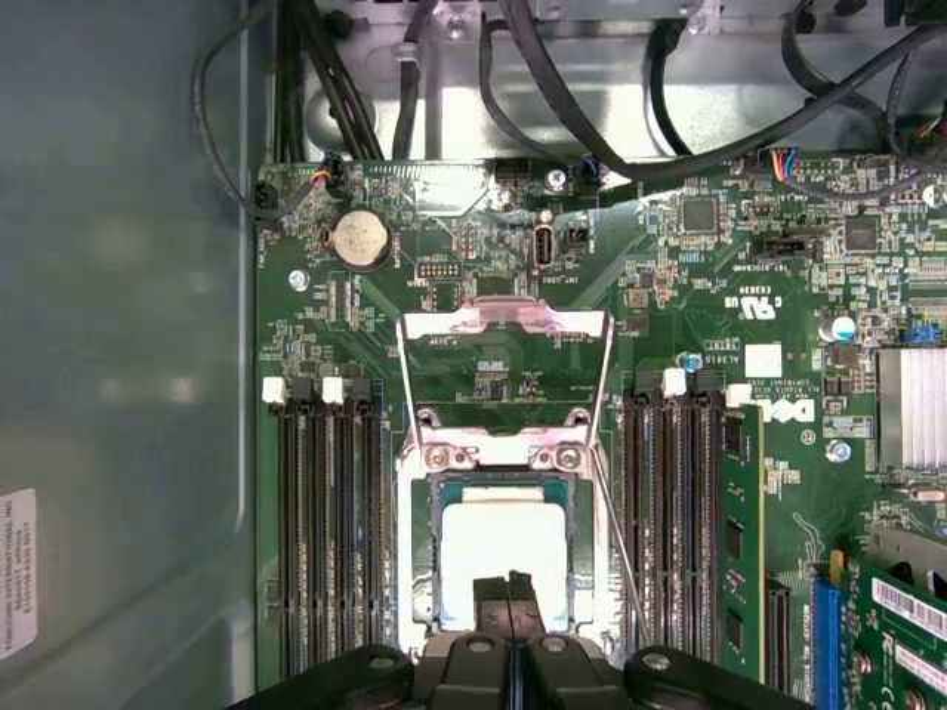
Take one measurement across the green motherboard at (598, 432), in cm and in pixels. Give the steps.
Actual span ≈ 22.8 cm
Endpoints: (258, 432), (904, 432)
Span in pixels = 904 - 258 = 646 px
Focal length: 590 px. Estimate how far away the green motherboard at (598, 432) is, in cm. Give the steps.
Distance from the camera = focal length × actual span / span in pixels = 590 × 22.8 / 646 = 20.8 cm
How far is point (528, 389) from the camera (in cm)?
21.3
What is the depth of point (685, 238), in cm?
21.2
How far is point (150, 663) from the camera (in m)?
0.153
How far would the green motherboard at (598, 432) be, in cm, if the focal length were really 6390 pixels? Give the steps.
Distance from the camera = focal length × actual span / span in pixels = 6390 × 22.8 / 646 = 225.5 cm
